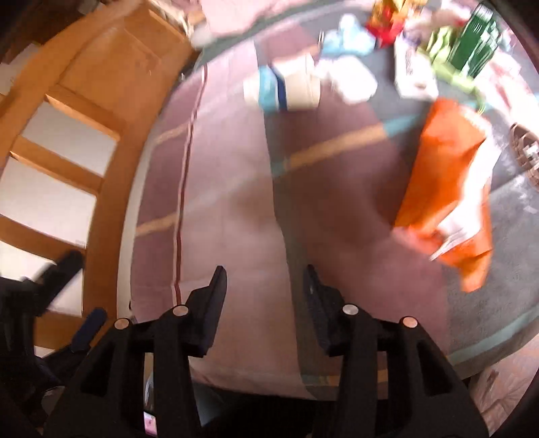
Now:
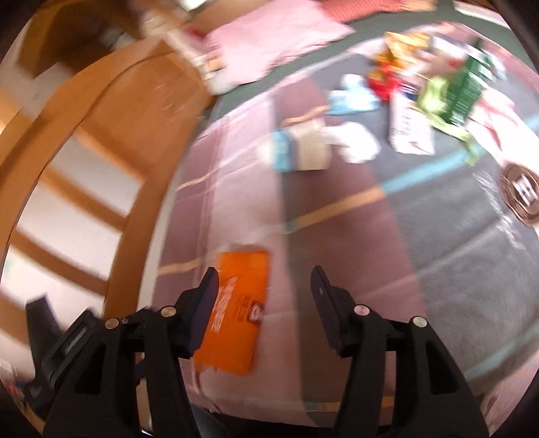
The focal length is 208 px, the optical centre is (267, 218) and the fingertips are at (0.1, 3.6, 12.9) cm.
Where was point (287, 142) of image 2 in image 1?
[274, 80]
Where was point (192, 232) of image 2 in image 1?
[172, 183]
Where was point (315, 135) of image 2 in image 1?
[306, 72]
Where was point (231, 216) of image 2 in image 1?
[213, 162]
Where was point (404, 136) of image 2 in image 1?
[408, 76]
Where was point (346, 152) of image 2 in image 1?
[342, 90]
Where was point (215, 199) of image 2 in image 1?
[196, 145]
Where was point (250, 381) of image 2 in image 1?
[242, 352]
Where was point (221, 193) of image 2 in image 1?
[203, 138]
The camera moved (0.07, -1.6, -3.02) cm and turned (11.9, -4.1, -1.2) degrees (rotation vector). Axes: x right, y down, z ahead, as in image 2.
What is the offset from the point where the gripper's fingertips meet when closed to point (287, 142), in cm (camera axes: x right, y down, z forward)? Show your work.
Same point in image 1: (274, 80)
Lens distortion: too large to triangulate
Depth by eye ≈ 25.7 cm
Right of the camera ≈ 2.6 cm
Down from the camera ≈ -10.0 cm
Offset = (right, down, depth) − fingertips = (2.6, -10.0, 25.7) − (0.1, 3.6, 12.9) = (2.5, -13.6, 12.8) cm
Is that point where the fingertips would close? no
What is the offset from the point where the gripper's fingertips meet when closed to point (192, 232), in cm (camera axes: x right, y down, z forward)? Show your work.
Same point in image 1: (172, 183)
Lens distortion: small
With the camera's turn undone = (172, 183) rotated by (-11.9, 4.1, 1.2) degrees = (191, 225)
Disparity in y = 225 − 232 = -7 px, too small to triangulate
Depth by eye ≈ 35.9 cm
Right of the camera ≈ -13.5 cm
Down from the camera ≈ 2.5 cm
Offset = (right, down, depth) − fingertips = (-13.5, 2.5, 35.9) − (0.1, 3.6, 12.9) = (-13.6, -1.1, 23.0) cm
Is that point where the fingertips would close? no
